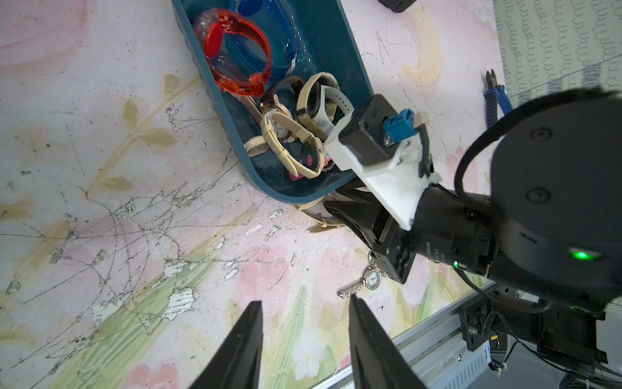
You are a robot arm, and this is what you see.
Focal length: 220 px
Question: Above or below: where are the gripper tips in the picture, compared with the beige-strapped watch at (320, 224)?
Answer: In the picture, the gripper tips are below the beige-strapped watch at (320, 224).

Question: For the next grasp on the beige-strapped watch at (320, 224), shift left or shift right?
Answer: Hmm, right.

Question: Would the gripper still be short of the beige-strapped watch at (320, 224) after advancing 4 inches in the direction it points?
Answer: Yep

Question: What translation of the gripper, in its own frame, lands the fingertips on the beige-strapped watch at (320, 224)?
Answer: You'd move 0.7 inches to the right, 2.7 inches down and 6.3 inches forward.

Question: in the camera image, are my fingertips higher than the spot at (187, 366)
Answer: Yep.

